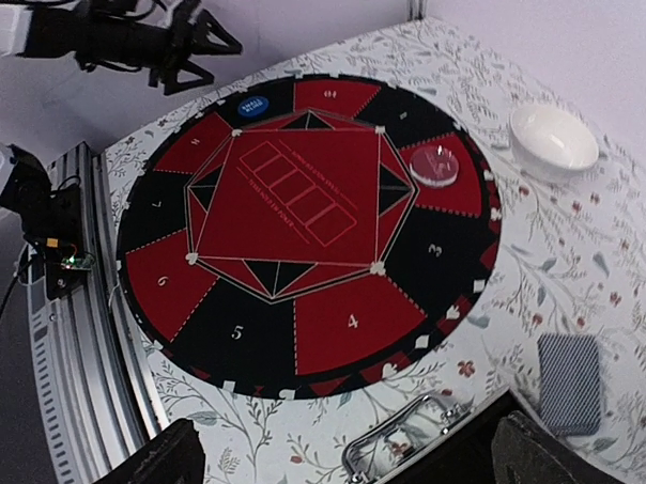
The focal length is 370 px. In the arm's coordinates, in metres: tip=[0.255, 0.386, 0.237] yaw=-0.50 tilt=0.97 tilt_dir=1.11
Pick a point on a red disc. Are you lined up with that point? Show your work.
Red disc: pixel (433, 162)
Going straight down, the gripper lands at: (365, 445)
Error right in the image ≈ 0.095 m
Error up in the image ≈ 0.305 m
Image right, in the arm's axes = (cos(yaw), sin(yaw)) = (cos(-0.50), sin(-0.50)) = (0.878, -0.479)
Image up, in the arm's axes = (-sin(yaw), cos(yaw)) = (0.479, 0.878)
Move = error right × image right + error up × image up = 0.095 × (0.878, -0.479) + 0.305 × (0.479, 0.878) = (0.230, 0.222) m
Target = tip + move = (0.255, 0.386) + (0.230, 0.222) = (0.485, 0.608) m
Length of the move = √(0.230² + 0.222²) = 0.320 m
Lined up (within 0.02 m)? 0.320 ≥ 0.02, so no
